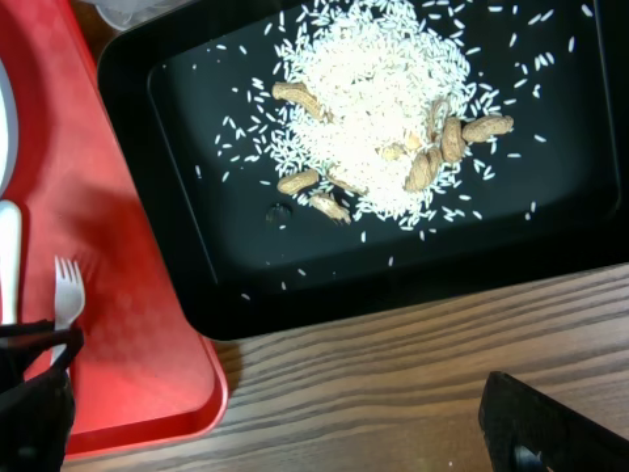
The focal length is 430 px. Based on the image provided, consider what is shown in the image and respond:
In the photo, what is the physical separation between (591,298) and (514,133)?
0.11 m

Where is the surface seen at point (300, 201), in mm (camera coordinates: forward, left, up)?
(269, 9, 22)

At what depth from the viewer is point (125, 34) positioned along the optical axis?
216 millimetres

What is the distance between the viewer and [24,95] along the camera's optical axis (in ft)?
0.89

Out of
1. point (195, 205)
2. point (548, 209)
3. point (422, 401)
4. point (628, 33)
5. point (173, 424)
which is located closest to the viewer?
point (628, 33)

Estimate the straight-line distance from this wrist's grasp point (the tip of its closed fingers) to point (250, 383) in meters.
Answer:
0.23

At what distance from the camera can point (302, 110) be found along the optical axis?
252mm

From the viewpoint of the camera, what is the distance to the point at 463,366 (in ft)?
0.94

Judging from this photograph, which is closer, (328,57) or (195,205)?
(328,57)

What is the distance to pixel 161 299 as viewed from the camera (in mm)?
300

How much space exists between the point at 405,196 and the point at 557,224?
8.7cm

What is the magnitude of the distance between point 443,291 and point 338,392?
114 millimetres

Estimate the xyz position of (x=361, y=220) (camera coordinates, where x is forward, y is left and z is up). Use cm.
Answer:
(26.8, -2.8, 0.9)

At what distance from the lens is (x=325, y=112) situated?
249 mm

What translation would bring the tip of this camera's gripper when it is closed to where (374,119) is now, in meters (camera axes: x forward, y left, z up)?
(0.152, -0.042, 0.101)

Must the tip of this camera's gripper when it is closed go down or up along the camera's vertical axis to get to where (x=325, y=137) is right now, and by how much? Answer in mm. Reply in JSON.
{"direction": "up", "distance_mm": 93}

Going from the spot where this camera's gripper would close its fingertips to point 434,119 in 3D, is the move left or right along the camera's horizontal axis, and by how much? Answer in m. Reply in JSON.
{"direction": "right", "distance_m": 0.075}

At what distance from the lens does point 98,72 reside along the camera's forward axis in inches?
8.72

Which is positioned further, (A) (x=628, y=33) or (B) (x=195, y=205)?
(B) (x=195, y=205)

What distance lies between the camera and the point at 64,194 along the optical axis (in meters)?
0.29

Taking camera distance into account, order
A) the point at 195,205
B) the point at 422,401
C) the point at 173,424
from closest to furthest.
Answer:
1. the point at 195,205
2. the point at 422,401
3. the point at 173,424

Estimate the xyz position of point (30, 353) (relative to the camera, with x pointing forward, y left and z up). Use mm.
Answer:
(248, 176, -73)

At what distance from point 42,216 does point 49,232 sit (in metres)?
0.01

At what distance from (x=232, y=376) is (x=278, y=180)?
0.494ft

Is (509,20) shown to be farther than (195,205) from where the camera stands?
No

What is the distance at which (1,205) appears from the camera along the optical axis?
290 millimetres

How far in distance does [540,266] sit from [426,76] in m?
0.12
